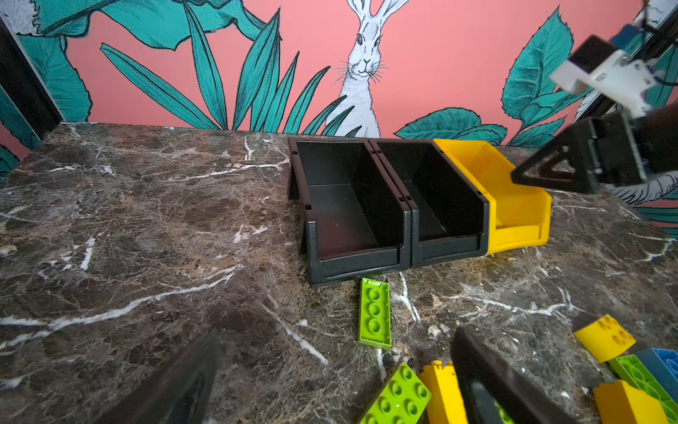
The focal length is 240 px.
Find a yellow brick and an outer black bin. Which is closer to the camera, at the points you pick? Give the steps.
Yellow brick: at (606, 339), depth ~ 27.3 cm
Outer black bin: at (356, 221), depth ~ 34.8 cm
Comparison: 27.3 < 34.8
Closer to the camera: yellow brick
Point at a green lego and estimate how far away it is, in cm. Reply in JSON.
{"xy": [375, 308], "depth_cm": 26.1}
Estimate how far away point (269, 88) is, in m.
0.452
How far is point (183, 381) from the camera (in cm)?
7.4
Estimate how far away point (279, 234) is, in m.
0.313
